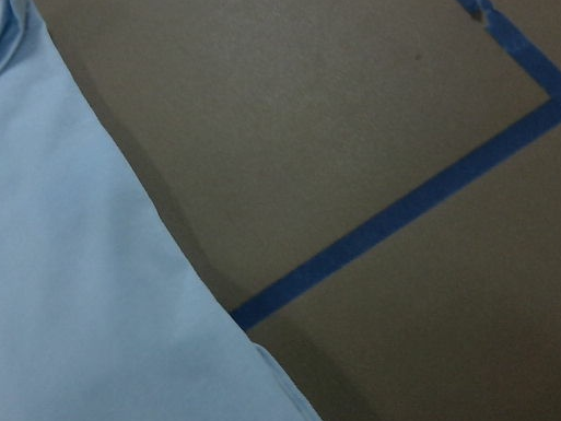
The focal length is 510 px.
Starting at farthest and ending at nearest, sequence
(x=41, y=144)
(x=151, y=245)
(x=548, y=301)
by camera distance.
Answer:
(x=41, y=144)
(x=151, y=245)
(x=548, y=301)

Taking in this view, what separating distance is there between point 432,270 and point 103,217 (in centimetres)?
14.2

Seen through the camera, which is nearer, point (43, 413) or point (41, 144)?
point (43, 413)

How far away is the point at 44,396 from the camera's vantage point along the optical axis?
210 mm

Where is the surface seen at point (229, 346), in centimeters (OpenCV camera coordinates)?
(-2.0, 5.3, 19.8)

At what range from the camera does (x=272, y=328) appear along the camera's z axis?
0.203m

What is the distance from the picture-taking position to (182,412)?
19.8cm

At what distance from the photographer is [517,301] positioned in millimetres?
191

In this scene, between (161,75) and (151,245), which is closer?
(151,245)

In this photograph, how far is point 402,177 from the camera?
0.686ft

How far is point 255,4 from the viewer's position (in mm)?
240

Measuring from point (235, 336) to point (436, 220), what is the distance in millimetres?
91

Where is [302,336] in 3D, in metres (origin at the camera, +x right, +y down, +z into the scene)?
(0.008, 0.049, 0.201)

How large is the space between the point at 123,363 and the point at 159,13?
167 millimetres

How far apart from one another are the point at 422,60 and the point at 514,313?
0.109 metres

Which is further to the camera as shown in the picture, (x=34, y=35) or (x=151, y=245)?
(x=34, y=35)

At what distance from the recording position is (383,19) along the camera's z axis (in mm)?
227

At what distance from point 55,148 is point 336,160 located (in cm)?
13.3

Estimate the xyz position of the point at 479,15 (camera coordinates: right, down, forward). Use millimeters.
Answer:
(85, -84, 219)

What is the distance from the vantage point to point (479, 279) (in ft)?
0.641

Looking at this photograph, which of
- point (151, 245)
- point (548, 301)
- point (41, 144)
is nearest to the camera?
point (548, 301)

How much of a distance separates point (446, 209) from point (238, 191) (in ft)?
0.280

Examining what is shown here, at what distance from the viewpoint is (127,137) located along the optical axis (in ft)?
0.769
